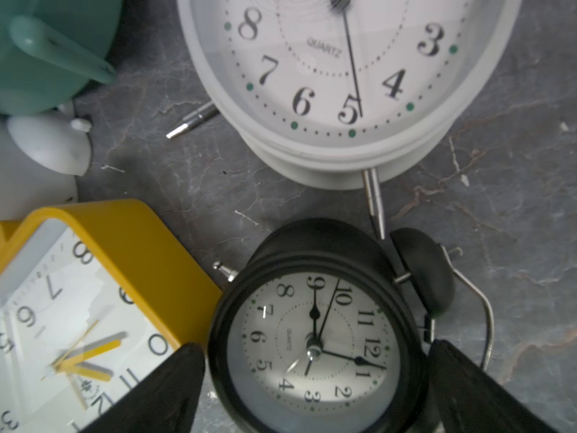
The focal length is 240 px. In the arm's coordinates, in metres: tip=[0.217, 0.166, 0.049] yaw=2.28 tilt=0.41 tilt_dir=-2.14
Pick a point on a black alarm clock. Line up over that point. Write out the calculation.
Black alarm clock: pixel (314, 337)
Spot straight below the gripper: (317, 353)
Offset right in the picture ≈ -0.001 m
Offset up in the picture ≈ 0.006 m
Picture right, in the arm's axes = (cos(yaw), sin(yaw)) = (cos(2.28), sin(2.28)) = (-0.651, 0.759)
Picture up, in the arm's axes = (-sin(yaw), cos(yaw)) = (-0.759, -0.651)
Move = offset right * picture right + offset up * picture up = -0.001 * (-0.651, 0.759) + 0.006 * (-0.759, -0.651) = (-0.004, -0.005) m
New position = tip + move = (0.217, 0.166) + (-0.004, -0.005) = (0.213, 0.161) m
Distance to move = sqrt((-0.004)^2 + (-0.005)^2) = 0.006 m
Lined up before the move (within 0.02 m)? 0.006 < 0.02, so yes
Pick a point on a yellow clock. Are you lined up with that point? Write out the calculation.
Yellow clock: pixel (70, 319)
Spot straight below the gripper: (317, 353)
Offset right in the picture ≈ -0.127 m
Offset up in the picture ≈ -0.002 m
Picture right, in the arm's axes = (cos(yaw), sin(yaw)) = (cos(2.28), sin(2.28)) = (-0.651, 0.759)
Picture up, in the arm's axes = (-sin(yaw), cos(yaw)) = (-0.759, -0.651)
Move = offset right * picture right + offset up * picture up = -0.127 * (-0.651, 0.759) + (-0.002) * (-0.759, -0.651) = (0.084, -0.095) m
New position = tip + move = (0.217, 0.166) + (0.084, -0.095) = (0.301, 0.071) m
Distance to move = sqrt(0.084^2 + (-0.095)^2) = 0.127 m
Lined up (within 0.02 m)? 0.127 >= 0.02, so no
